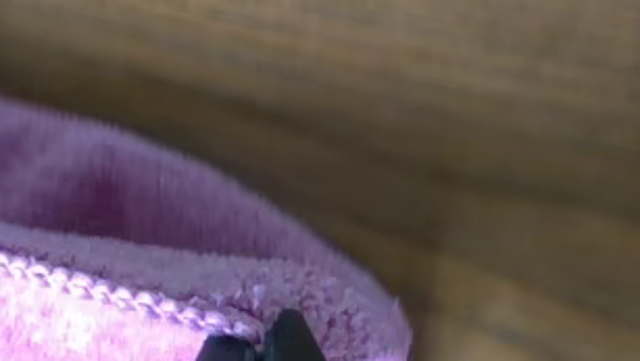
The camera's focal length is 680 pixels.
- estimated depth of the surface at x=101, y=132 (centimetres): 19.7
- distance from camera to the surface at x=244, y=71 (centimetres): 19.7
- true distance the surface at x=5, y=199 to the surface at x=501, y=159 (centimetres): 13.9
